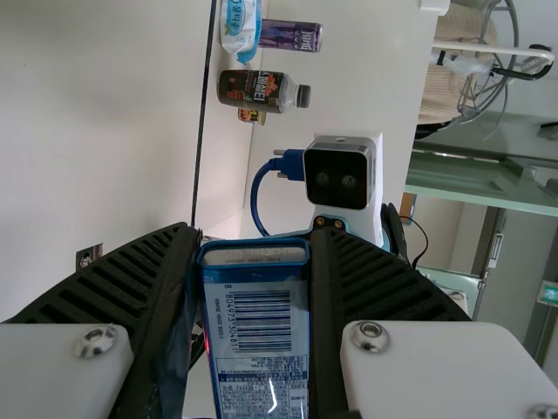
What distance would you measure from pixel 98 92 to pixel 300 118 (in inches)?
21.24

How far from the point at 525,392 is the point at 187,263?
0.08 meters

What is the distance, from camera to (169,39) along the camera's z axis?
43.4 cm

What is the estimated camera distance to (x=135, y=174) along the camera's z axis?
16.36 inches

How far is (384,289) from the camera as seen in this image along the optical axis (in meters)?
0.09

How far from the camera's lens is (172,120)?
1.559 ft

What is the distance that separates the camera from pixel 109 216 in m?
0.38

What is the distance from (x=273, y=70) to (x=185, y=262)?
785mm

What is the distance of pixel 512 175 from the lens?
2038 mm

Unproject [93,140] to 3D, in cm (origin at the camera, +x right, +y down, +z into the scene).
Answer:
(-18.7, -6.3, 34.0)

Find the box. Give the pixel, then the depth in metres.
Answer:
(257,336), 0.114 metres

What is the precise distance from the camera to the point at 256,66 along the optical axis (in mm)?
787

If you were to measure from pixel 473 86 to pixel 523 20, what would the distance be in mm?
1044

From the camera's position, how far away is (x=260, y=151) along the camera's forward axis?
0.84 metres

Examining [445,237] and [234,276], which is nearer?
[234,276]

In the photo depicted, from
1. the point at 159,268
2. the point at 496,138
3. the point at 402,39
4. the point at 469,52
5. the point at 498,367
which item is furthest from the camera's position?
the point at 496,138

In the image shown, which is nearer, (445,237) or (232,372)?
(232,372)

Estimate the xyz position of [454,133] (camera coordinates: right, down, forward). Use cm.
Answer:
(113.4, -45.7, 218.2)
